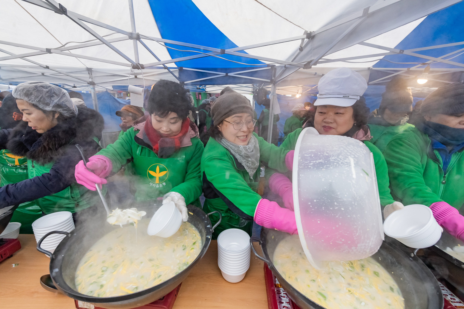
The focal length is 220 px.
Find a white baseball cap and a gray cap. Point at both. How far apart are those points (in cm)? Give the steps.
White baseball cap: pixel (340, 87), depth ≈ 82.5 cm
Gray cap: pixel (46, 97), depth ≈ 86.8 cm
Offset across the image ≈ 113.4 cm
Depth offset = 86.8 - 82.5 = 4.3 cm
Straight-line distance = √(offset across the image² + depth offset²) = √(113.4² + 4.3²) = 113.5 cm
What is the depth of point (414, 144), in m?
0.886
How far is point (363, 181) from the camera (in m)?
0.530
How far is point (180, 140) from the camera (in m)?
0.964
